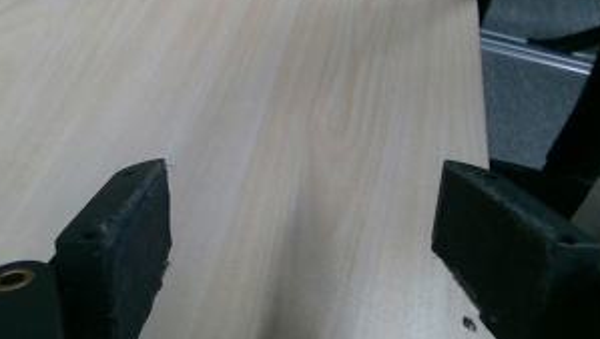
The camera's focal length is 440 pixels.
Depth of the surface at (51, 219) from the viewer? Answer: The surface at (51, 219) sits about 159 mm away.
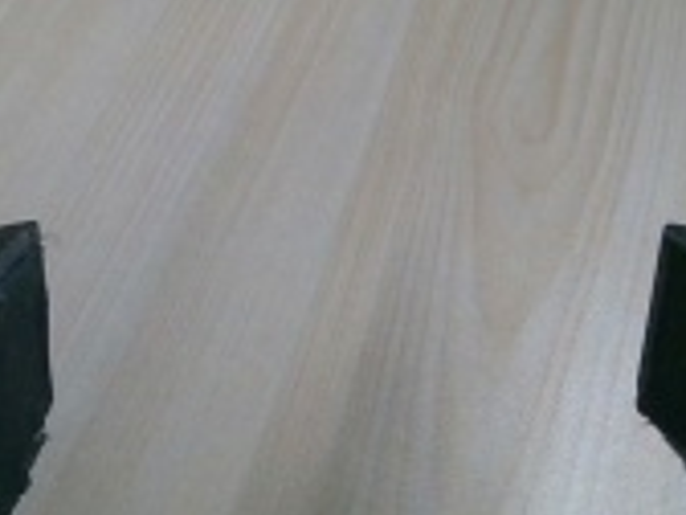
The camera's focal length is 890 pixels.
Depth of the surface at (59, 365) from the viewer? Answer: The surface at (59, 365) sits about 160 mm away.
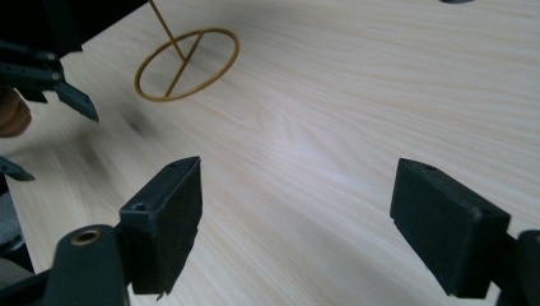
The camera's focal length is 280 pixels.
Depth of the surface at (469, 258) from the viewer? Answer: The surface at (469, 258) sits about 66 mm away.
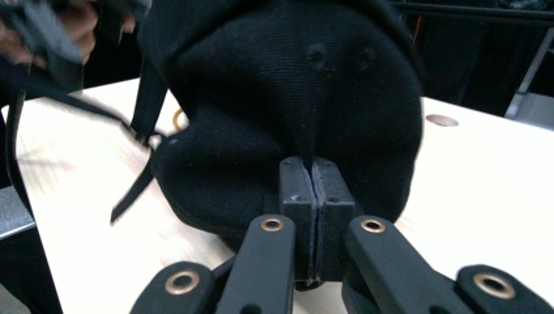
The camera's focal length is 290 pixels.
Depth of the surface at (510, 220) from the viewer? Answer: The surface at (510, 220) sits about 263 mm away.
